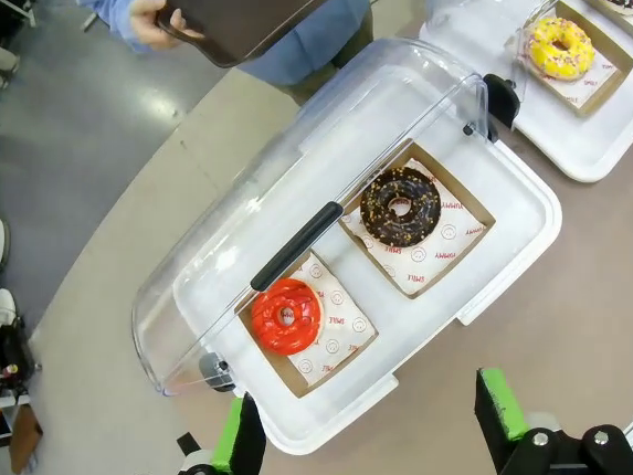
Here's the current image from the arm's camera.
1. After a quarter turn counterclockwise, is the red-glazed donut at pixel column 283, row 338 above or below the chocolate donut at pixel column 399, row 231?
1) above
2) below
2
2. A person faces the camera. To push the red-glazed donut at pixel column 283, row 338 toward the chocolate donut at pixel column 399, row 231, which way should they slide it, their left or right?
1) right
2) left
2
